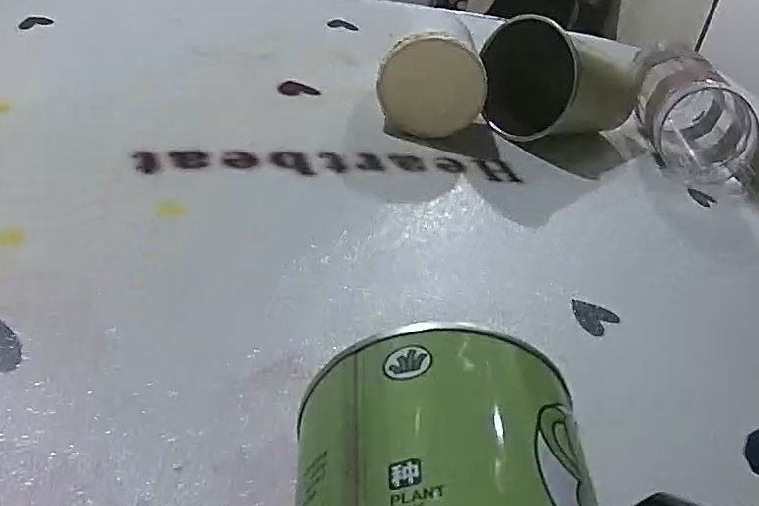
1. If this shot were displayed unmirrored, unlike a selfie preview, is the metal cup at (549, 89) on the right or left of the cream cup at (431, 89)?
right
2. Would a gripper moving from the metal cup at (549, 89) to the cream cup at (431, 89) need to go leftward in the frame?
yes
